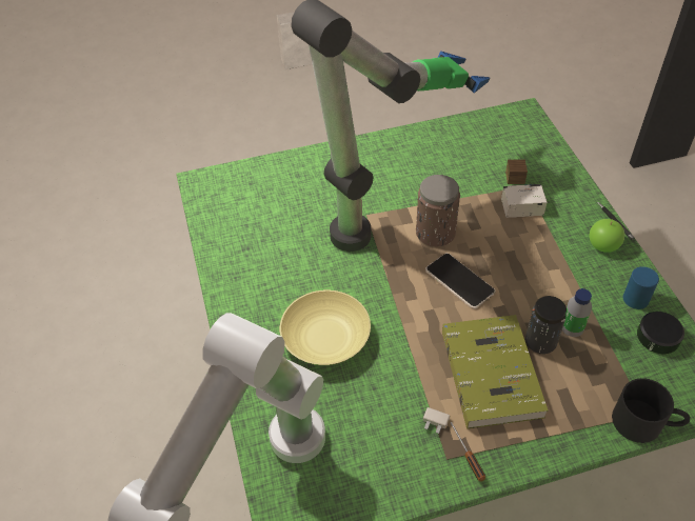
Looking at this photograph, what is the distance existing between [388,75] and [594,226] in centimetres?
58.5

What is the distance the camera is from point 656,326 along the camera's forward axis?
1.54 m

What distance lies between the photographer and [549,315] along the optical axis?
1.46 m

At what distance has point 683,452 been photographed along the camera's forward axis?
7.192ft

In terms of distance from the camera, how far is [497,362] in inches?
59.04

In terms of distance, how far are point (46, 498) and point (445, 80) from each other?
5.104 ft

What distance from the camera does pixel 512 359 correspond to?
1.50 m

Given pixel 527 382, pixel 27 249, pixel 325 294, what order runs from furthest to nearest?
1. pixel 27 249
2. pixel 325 294
3. pixel 527 382

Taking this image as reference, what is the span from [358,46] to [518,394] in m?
0.70

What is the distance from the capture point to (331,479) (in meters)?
1.39

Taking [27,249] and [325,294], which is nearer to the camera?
[325,294]

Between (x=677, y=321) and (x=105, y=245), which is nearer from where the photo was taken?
(x=677, y=321)

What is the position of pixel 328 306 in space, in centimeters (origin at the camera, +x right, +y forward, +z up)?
(-4.0, 161.7, -9.6)

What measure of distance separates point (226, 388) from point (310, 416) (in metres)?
0.33

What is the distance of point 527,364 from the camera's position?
1495 mm

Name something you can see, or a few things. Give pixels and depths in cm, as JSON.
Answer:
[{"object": "box", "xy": [523, 200], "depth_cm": 175.5}, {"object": "can", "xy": [660, 332], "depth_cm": 153.1}, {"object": "screwdriver", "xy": [472, 461], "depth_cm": 138.6}, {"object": "cylinder", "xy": [640, 287], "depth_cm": 155.9}]

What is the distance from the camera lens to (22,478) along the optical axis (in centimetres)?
219.7

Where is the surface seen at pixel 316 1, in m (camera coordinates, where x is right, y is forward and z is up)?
(-0.052, 1.302, 0.432)
